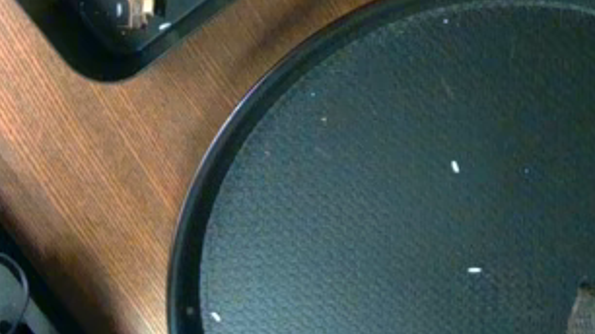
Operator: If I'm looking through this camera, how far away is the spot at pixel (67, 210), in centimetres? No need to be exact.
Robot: 36cm.
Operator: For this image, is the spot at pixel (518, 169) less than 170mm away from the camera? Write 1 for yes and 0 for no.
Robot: 0
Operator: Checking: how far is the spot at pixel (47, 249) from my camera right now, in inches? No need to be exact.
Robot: 14in.
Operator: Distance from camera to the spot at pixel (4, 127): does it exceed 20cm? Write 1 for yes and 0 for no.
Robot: 1
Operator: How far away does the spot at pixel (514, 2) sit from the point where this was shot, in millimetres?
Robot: 321mm.
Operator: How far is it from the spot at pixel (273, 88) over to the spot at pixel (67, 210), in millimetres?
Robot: 138mm.
